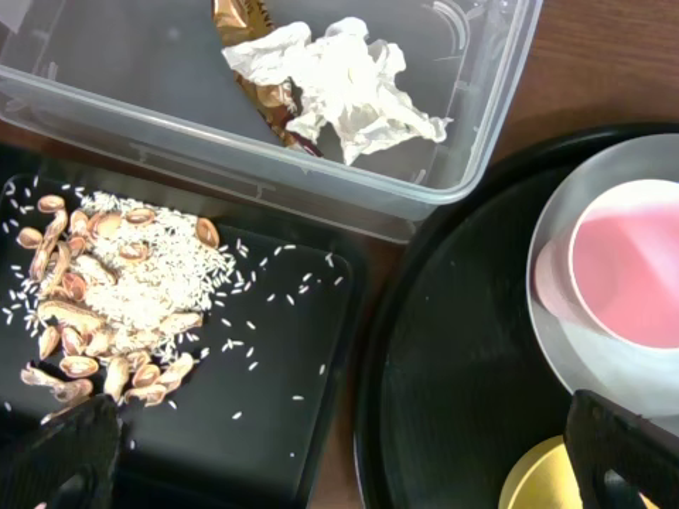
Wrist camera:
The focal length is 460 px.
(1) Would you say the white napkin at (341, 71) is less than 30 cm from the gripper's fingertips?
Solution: yep
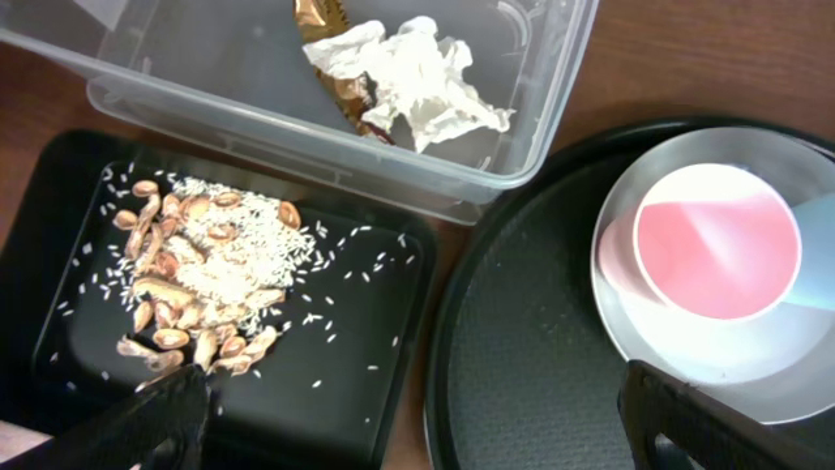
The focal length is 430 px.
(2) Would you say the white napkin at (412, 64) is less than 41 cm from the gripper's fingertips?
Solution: yep
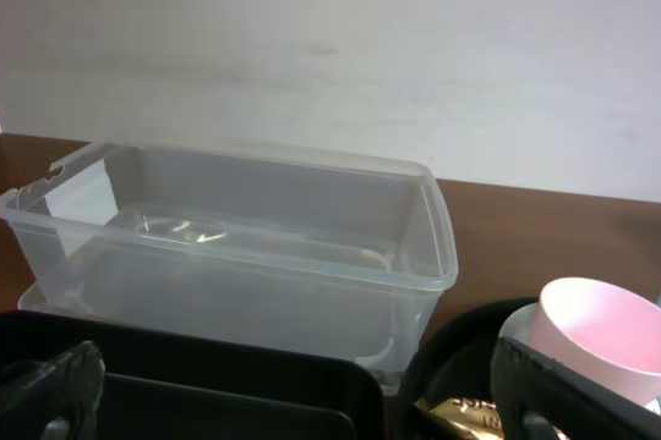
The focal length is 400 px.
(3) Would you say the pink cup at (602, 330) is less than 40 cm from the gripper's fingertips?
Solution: yep
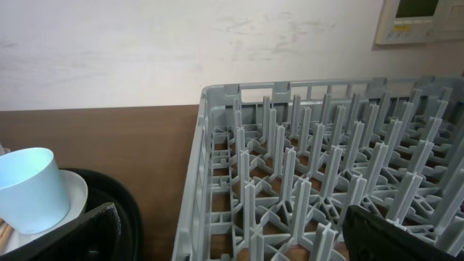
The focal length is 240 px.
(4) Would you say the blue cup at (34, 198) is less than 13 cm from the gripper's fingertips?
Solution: nope
